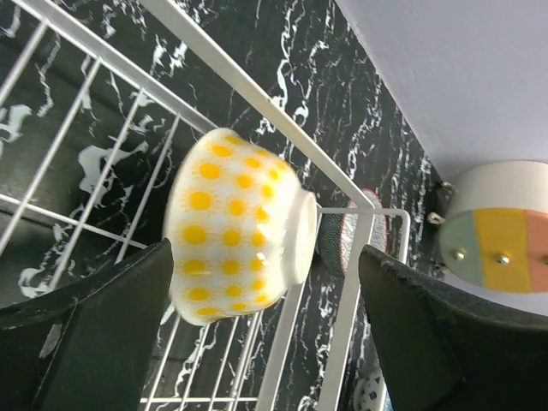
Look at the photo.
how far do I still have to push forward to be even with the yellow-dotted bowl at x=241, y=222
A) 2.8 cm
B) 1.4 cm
B

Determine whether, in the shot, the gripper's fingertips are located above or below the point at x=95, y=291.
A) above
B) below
A

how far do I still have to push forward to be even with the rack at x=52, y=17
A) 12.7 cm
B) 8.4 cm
B

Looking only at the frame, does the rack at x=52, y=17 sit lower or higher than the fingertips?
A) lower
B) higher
B

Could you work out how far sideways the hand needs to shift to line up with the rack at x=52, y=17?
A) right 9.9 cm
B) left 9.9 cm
B

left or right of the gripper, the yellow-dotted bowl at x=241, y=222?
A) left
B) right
A

